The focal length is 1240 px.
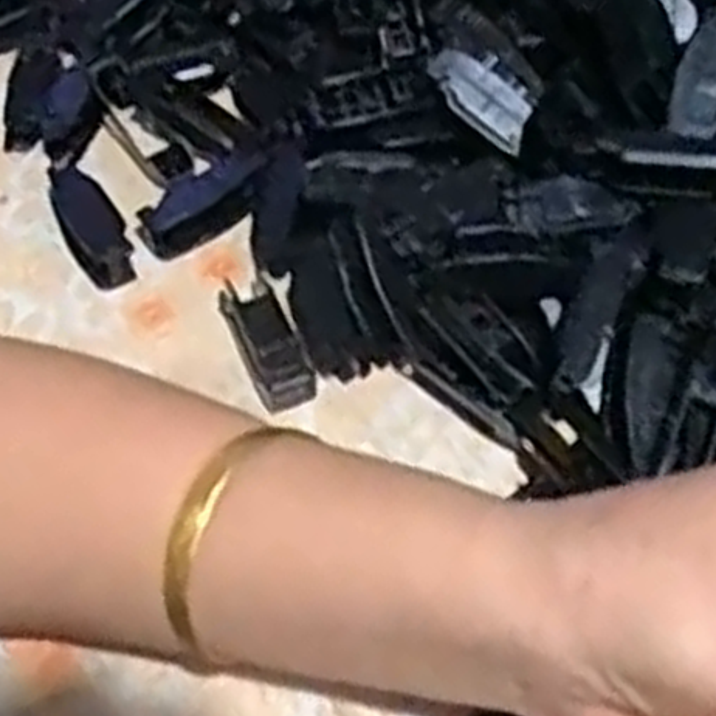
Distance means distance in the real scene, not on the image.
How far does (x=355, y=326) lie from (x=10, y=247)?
127 millimetres

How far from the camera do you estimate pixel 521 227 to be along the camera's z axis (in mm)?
375

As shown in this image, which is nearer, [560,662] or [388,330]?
[560,662]

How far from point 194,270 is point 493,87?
0.384 feet

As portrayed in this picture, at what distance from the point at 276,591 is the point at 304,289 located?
0.471 ft

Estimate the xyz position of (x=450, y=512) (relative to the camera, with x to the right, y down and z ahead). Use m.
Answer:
(0.020, 0.033, 0.271)

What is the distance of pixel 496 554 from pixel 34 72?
29.2 centimetres

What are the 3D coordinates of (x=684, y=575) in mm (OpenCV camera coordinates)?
(63, 41, 245)

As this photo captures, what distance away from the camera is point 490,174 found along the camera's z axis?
1.273 feet

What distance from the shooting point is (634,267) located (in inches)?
14.28

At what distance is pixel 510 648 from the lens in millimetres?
258

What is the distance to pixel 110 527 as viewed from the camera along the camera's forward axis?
0.306 meters

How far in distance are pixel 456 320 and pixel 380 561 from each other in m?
0.122

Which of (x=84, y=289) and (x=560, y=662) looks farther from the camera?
(x=84, y=289)

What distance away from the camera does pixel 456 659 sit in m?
0.269

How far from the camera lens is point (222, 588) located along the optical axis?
284 millimetres

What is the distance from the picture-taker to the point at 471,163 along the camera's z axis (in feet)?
1.292

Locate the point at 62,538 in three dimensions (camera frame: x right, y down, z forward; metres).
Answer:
(-0.073, 0.044, 0.307)

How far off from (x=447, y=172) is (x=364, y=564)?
16.4cm

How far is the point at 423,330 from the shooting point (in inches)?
15.13

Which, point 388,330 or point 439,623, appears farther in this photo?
point 388,330
